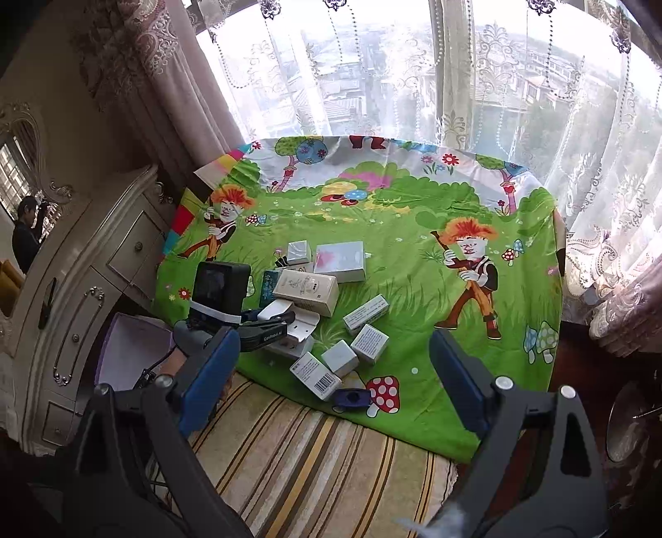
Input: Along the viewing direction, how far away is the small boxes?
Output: 343 mm.
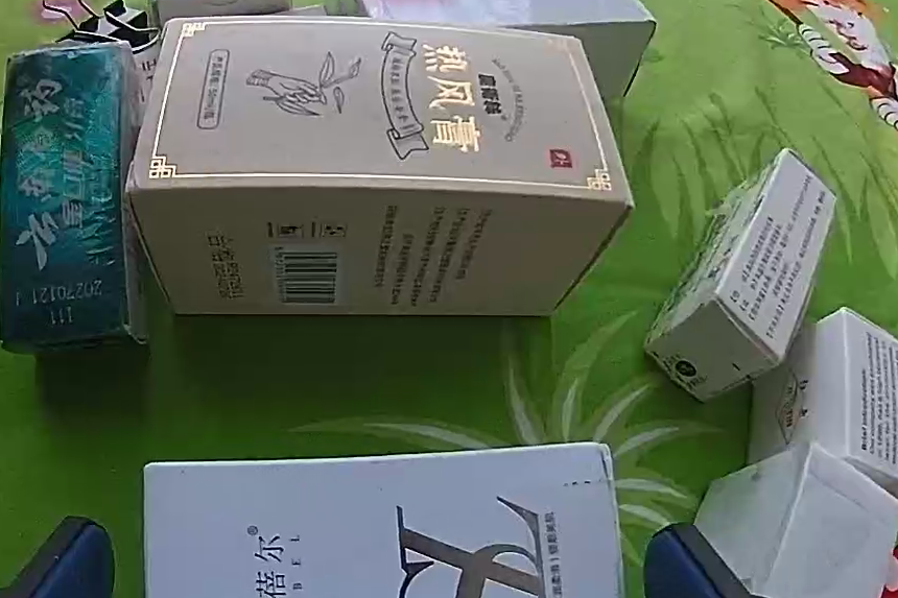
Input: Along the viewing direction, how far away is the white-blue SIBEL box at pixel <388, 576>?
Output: 101 mm.
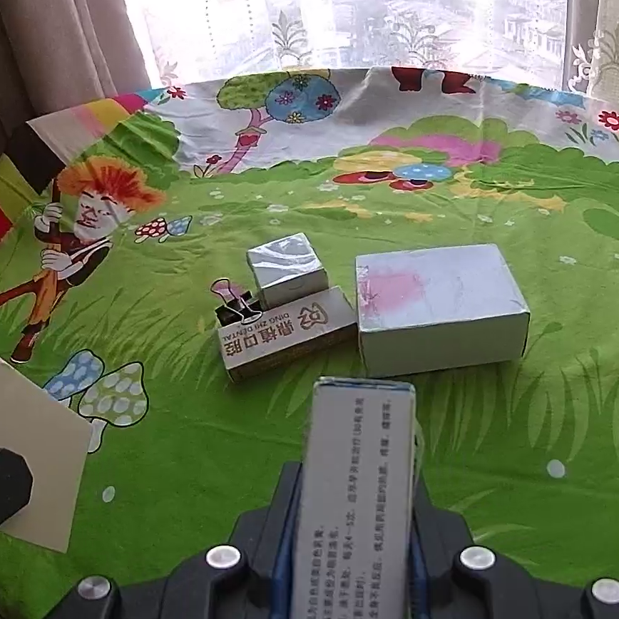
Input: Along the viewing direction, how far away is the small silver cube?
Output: 257 mm.
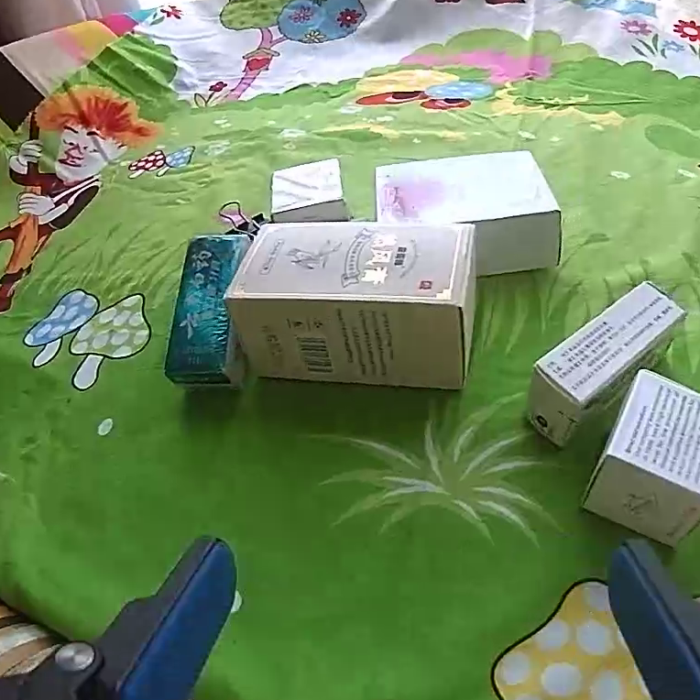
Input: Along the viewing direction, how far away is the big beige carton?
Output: 210 mm.
